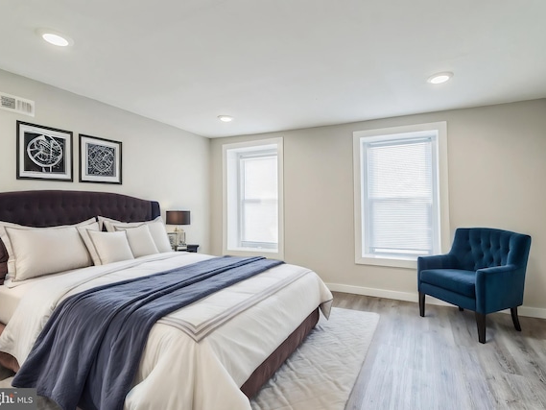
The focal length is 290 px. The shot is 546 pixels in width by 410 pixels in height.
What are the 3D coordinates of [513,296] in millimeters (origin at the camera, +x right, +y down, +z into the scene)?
(2265, 858, 2737)

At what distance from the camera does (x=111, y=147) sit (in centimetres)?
349

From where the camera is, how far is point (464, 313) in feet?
10.7

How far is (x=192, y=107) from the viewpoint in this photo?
3.49 meters

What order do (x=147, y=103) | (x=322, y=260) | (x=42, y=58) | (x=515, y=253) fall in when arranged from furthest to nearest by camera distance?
(x=322, y=260), (x=147, y=103), (x=515, y=253), (x=42, y=58)

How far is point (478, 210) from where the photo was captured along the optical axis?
340 cm

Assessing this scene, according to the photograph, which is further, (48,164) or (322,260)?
(322,260)

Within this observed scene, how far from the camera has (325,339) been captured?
2651 millimetres

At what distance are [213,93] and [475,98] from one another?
281 cm

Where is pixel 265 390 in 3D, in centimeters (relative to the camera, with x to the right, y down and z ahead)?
(-5, 122, 194)

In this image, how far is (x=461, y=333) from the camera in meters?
2.75

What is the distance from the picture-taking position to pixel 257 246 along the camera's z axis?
5.01 metres

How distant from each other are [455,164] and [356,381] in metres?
2.77

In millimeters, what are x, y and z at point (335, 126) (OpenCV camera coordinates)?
(890, -1120, 4186)

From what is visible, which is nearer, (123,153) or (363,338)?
(363,338)

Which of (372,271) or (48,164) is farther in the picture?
(372,271)

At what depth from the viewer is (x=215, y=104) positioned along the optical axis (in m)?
3.39

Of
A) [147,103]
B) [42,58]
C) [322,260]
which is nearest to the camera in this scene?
[42,58]

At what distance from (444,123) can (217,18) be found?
9.73ft

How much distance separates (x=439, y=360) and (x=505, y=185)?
7.15 feet

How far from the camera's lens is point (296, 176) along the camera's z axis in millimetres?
4448

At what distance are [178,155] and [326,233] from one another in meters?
2.49

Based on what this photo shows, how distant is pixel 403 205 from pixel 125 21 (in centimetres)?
356
